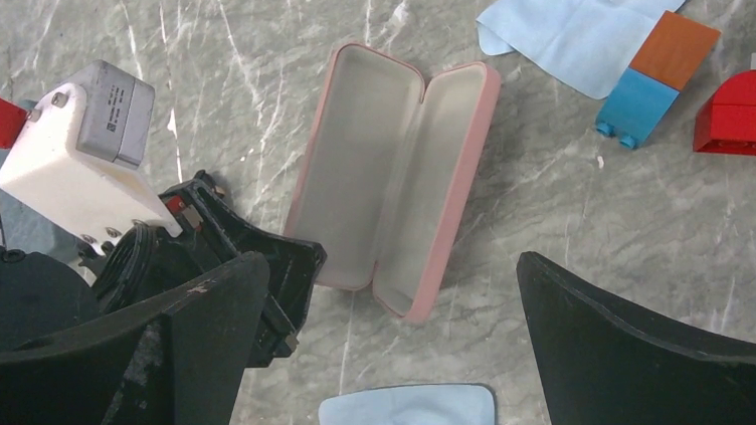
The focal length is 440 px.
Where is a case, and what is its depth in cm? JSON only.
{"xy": [398, 133], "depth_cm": 31.4}
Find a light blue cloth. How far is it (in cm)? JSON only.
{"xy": [413, 416], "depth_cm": 30.2}
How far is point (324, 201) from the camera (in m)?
0.297
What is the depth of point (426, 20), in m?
0.331
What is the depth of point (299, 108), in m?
0.359
